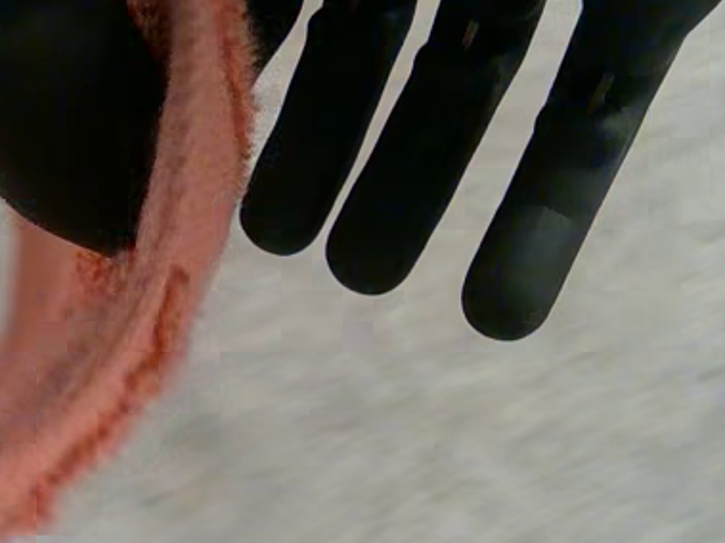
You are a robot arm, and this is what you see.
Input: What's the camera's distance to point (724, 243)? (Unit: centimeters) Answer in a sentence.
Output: It's 54.2 centimetres away.
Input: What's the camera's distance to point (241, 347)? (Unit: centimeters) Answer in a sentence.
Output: I'd say 52.1 centimetres.
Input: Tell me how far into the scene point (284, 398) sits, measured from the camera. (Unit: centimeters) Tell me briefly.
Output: Around 52.2 centimetres.
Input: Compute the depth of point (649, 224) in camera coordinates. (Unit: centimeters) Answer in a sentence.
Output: Point (649, 224) sits about 54.0 centimetres away.
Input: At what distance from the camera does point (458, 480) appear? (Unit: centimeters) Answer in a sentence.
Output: The camera is 52.7 centimetres from point (458, 480).
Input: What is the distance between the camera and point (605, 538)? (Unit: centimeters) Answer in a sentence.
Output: I'd estimate 53.1 centimetres.
